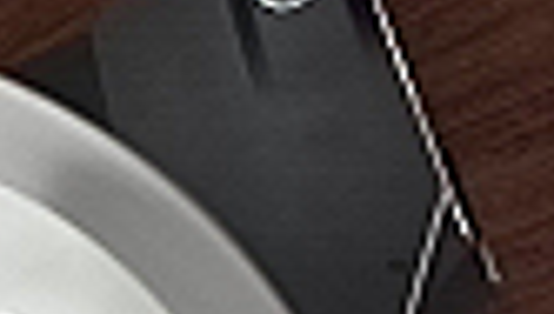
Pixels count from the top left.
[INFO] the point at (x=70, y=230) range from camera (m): 0.15
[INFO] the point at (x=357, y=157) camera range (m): 0.43
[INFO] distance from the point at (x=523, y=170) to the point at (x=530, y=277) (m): 0.11
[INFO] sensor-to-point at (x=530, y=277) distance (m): 0.64
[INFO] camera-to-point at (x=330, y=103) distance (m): 0.45
